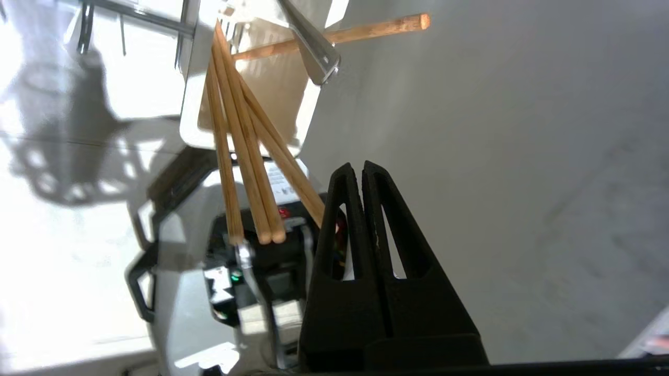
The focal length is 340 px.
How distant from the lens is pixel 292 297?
790mm

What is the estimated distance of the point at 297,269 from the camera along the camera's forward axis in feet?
2.596

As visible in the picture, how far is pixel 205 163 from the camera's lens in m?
0.620
